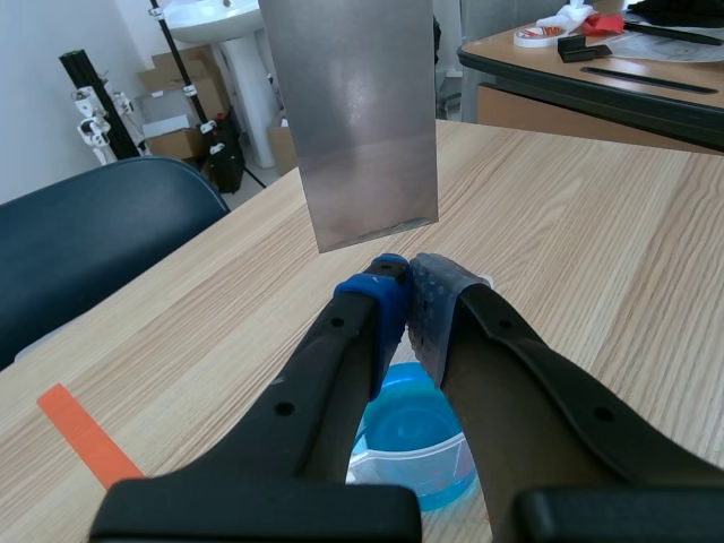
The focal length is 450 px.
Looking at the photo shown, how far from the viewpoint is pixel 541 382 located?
0.07 m

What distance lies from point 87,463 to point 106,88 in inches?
64.37

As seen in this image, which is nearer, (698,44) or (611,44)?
(698,44)

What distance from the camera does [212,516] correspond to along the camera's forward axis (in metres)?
0.04

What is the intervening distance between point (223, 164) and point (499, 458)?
213.9 centimetres

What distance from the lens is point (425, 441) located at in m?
0.23

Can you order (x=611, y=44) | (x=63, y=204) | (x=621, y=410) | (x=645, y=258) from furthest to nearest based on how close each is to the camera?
(x=611, y=44)
(x=63, y=204)
(x=645, y=258)
(x=621, y=410)

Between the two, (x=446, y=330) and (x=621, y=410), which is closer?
(x=621, y=410)

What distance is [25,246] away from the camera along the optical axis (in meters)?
0.45

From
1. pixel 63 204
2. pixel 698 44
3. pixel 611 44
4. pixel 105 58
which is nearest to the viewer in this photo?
pixel 63 204

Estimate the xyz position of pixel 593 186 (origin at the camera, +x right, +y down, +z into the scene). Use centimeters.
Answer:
(22.2, -9.1, 43.1)

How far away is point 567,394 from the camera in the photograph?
0.07m

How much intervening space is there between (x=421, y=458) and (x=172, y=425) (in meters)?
0.20

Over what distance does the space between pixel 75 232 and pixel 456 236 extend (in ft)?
1.31

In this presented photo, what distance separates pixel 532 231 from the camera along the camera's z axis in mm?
394

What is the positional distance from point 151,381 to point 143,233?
0.23 m

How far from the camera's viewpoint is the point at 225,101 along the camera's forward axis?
7.425 ft

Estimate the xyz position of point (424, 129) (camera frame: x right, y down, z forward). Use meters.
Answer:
(0.015, -0.039, 0.116)

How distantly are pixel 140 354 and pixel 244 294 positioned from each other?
3.77 inches

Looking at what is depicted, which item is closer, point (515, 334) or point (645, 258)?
point (515, 334)

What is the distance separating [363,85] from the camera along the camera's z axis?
0.11 m

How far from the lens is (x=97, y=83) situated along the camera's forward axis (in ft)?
4.88

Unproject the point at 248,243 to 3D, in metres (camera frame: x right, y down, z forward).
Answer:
(-0.120, -0.037, 0.454)
